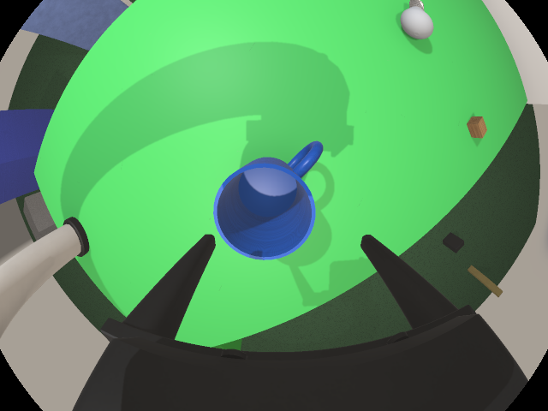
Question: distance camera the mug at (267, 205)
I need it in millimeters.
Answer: 242 millimeters

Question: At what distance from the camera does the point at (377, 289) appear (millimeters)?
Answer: 1451 millimeters

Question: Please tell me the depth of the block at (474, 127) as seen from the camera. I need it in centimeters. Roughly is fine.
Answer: 19 centimeters

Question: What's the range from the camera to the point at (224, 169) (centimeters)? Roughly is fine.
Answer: 23 centimeters

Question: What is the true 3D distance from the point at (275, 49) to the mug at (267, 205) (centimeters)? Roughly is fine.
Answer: 21 centimeters

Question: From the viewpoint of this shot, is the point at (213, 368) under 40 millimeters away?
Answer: yes

